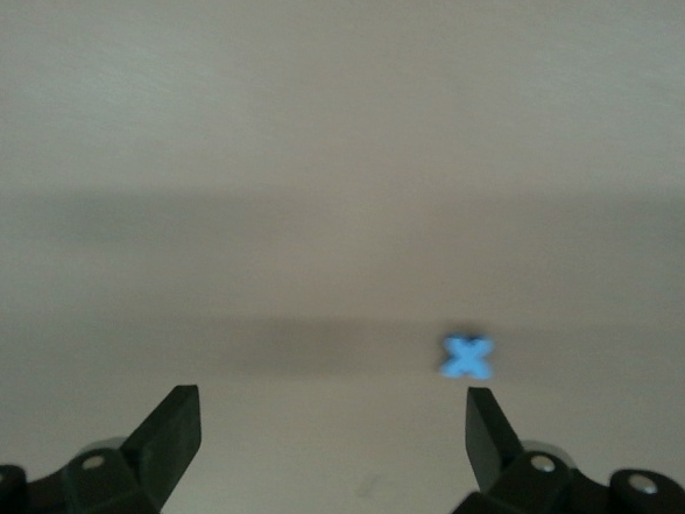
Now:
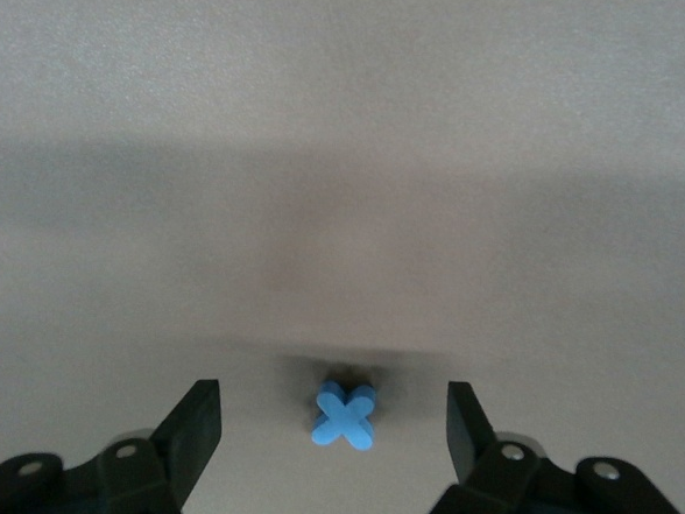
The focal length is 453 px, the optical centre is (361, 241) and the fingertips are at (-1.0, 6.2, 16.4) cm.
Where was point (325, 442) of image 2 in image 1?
[454, 375]
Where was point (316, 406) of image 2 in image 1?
[443, 350]
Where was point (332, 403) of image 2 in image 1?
[458, 345]
